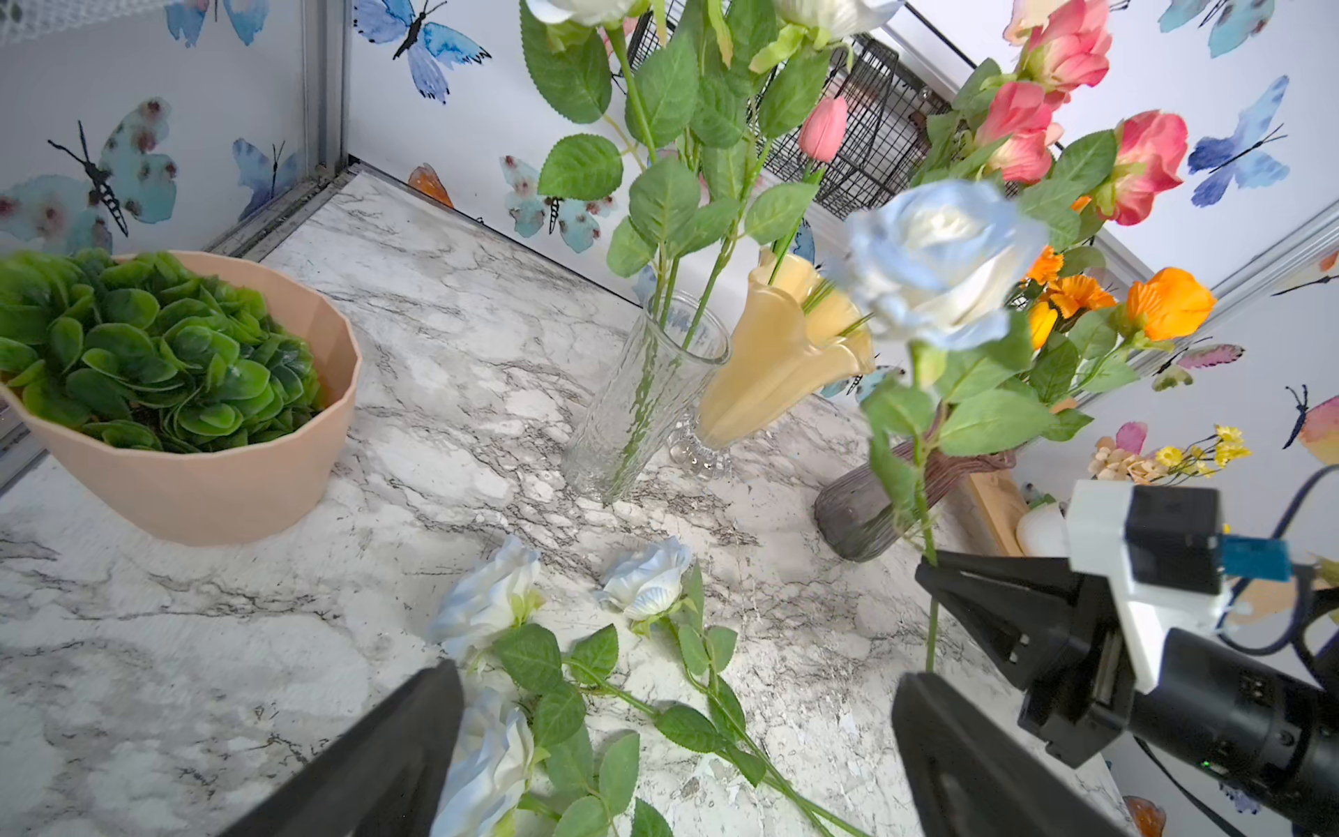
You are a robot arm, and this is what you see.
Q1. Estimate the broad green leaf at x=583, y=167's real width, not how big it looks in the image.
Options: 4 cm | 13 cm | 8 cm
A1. 4 cm

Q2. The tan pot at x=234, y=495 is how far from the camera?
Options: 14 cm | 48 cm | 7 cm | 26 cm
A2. 26 cm

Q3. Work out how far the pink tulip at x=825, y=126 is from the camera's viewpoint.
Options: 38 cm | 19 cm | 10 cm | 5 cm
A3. 38 cm

